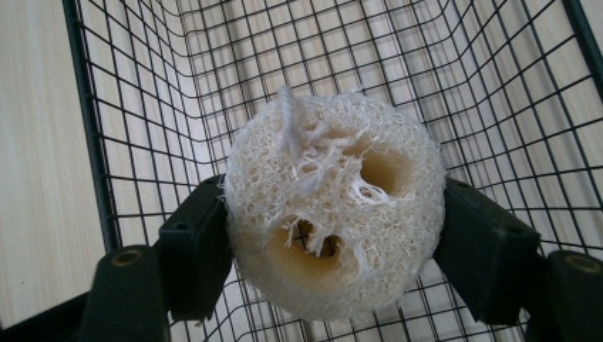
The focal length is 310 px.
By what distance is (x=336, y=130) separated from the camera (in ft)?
0.257

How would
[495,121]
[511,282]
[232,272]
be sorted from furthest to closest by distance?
[232,272] → [495,121] → [511,282]

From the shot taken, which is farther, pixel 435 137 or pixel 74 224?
pixel 74 224

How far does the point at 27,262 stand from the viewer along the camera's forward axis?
7.19 inches

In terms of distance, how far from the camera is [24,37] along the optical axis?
0.198 meters

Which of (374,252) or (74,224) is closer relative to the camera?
(374,252)

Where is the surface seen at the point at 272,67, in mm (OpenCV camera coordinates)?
(-16, -58, 175)

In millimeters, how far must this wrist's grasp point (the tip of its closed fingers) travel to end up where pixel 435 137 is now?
80

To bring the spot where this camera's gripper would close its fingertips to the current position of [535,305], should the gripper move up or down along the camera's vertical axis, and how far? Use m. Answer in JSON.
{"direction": "down", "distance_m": 0.021}

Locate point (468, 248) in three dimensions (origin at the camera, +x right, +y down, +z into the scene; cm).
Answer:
(4.1, 1.9, 7.5)

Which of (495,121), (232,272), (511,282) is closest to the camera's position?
(511,282)

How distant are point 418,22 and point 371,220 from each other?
0.136 m

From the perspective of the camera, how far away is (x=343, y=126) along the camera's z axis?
7.8cm

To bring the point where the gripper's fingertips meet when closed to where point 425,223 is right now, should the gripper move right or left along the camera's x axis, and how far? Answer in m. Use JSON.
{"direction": "right", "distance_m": 0.023}

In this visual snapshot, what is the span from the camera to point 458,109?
0.159m

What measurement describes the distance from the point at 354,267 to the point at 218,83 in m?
0.139

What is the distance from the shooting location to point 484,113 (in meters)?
0.156

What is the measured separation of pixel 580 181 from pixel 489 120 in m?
0.050

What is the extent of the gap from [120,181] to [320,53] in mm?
138

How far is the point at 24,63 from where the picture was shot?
19.6 cm

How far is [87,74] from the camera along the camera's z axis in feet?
0.321

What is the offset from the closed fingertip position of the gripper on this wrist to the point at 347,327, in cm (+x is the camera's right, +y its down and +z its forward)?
(1.5, 7.3, 4.4)

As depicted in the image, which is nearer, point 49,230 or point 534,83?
point 534,83

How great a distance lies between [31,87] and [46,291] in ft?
0.412

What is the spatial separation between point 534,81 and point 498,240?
131 mm

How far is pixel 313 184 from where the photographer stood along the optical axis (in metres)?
0.076

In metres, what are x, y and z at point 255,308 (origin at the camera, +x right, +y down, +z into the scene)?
(-0.024, 0.073, 0.164)
